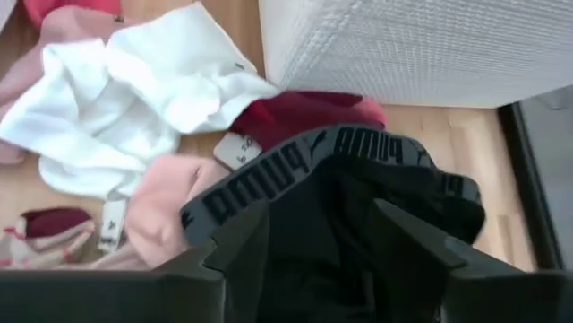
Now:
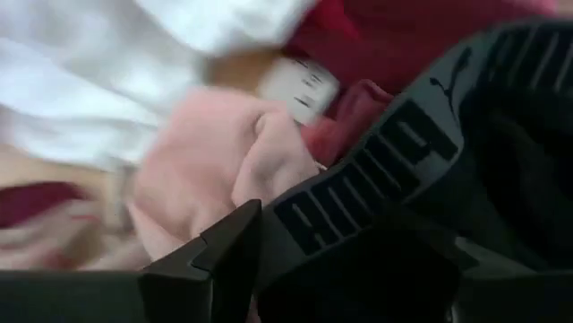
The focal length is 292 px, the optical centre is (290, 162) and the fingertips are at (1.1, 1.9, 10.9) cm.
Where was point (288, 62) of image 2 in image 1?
[232, 134]
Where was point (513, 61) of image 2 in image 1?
[349, 142]
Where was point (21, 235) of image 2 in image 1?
[48, 242]
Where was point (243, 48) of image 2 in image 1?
[205, 130]
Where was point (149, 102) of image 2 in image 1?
[143, 158]
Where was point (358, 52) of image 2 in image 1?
[273, 132]
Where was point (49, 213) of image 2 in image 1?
[68, 229]
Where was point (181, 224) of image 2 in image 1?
[155, 236]
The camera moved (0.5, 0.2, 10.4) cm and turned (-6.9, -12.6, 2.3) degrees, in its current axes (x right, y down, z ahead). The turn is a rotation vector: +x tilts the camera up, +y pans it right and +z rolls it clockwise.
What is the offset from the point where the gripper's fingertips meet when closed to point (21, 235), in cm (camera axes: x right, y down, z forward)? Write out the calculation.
Same point in image 1: (48, 242)
Lens distortion: small
Corrected for the turn = (48, 242) rotated by (6.9, 12.6, -2.3) degrees = (147, 204)
Disparity in x = 147 - 21 = 126 px
Pixels from centre = 147 - 290 = -143 px
Depth = (focal length * move right - pixels from centre * move ahead) / disparity = (292 * 0.5 - (-143) * 10.4) / 126 = (146 - (-1487.2)) / 126 = 1633.2 / 126 = 13.0 cm
Right of the camera ~ -12.2 cm
Down from the camera ~ 3.3 cm
Offset = (right, down, depth) - fingertips = (-12.2, 3.3, 13.0) - (1.1, 1.9, 10.9) = (-13.3, 1.4, 2.1) cm
Is that point where the fingertips would close? no
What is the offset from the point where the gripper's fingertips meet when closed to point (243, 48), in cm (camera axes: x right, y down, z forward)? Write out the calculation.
Same point in image 1: (205, 130)
Lens distortion: small
Corrected for the turn = (205, 130) rotated by (6.9, 12.6, -2.3) degrees = (269, 98)
Disparity in y = 98 - 48 = 50 px
Pixels from centre = 98 - 162 = -64 px
Depth = (focal length * move down - pixels from centre * move ahead) / disparity = (292 * 0.2 - (-64) * 10.4) / 50 = (58.4 - (-665.6)) / 50 = 724 / 50 = 14.5 cm
Right of the camera = (x - centre x) * depth / focal length = (243 - 290) * 14.5 / 292 = -2.3 cm
Down from the camera = (y - centre y) * depth / focal length = (48 - 162) * 14.5 / 292 = -5.7 cm
Offset = (right, down, depth) - fingertips = (-2.3, -5.7, 14.5) - (1.1, 1.9, 10.9) = (-3.4, -7.6, 3.6) cm
Is that point where the fingertips would close? no
